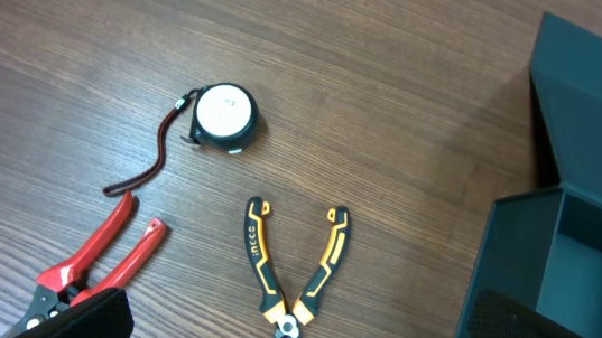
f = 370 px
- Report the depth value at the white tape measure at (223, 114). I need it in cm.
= 30.0
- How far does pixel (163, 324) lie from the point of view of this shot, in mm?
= 292
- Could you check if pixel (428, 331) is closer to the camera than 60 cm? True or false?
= True.
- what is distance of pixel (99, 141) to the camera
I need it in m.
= 0.317
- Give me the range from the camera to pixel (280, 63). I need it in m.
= 0.358
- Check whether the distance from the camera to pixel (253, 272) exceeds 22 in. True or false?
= False.
